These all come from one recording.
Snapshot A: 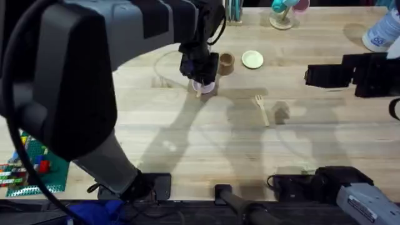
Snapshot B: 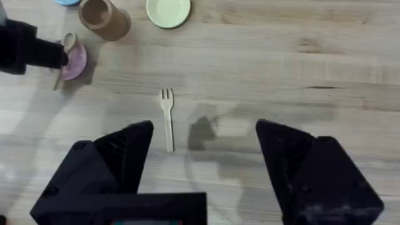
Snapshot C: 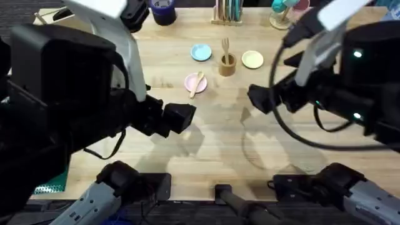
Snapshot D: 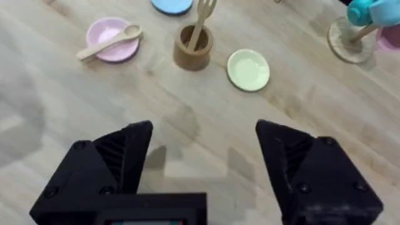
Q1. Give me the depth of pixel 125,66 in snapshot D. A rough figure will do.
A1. 37 centimetres

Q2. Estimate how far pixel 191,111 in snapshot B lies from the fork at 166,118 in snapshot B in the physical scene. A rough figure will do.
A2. 5 centimetres

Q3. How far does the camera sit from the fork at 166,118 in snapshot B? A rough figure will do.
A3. 40 centimetres

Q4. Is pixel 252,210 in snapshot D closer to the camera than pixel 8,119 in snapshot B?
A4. yes

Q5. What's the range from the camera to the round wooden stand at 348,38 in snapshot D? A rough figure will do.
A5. 47 centimetres

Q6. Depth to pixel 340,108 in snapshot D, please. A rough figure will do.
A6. 44 centimetres

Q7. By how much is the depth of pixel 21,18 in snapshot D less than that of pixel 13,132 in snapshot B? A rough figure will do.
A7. 7 centimetres

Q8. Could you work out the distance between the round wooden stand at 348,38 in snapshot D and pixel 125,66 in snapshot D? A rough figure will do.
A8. 45 centimetres

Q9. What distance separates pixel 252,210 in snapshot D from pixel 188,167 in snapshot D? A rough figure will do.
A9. 12 centimetres

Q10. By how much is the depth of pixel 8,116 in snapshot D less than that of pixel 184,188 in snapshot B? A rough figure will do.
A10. 8 centimetres

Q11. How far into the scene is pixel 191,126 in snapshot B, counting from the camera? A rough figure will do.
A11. 40 centimetres

